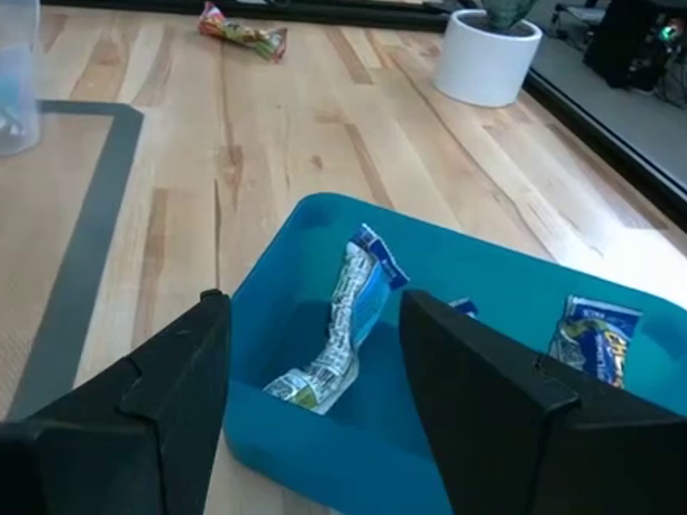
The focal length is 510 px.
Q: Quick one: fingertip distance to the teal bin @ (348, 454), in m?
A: 0.089 m.
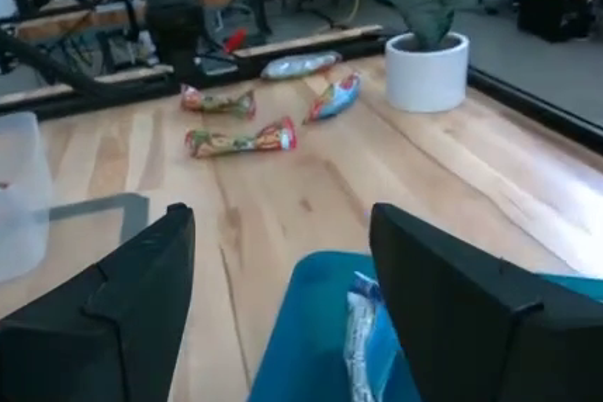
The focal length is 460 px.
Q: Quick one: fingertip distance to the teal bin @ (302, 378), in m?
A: 0.180 m.
